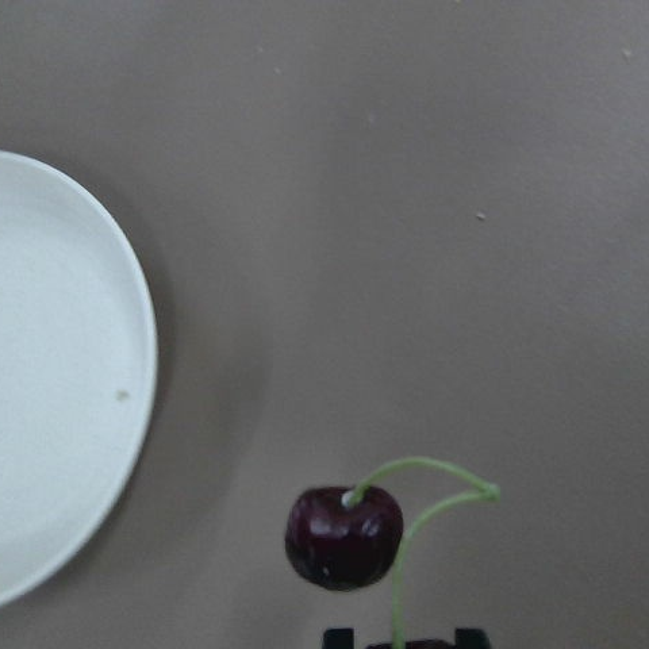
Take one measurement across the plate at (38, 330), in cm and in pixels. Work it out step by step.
Real span ≈ 17.9 cm
Opposite edges: (36, 161), (36, 586)
Span in the image = 586 − 161 = 425 px
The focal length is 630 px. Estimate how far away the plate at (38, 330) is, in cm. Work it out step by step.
Distance from the camera = focal length × real span / span in the image = 630 × 17.9 / 425 = 26.5 cm
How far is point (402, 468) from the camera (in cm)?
25.3
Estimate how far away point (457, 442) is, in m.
0.251
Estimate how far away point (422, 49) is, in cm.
28.7
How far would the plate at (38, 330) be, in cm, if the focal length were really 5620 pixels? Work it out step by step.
Distance from the camera = focal length × real span / span in the image = 5620 × 17.9 / 425 = 236.7 cm
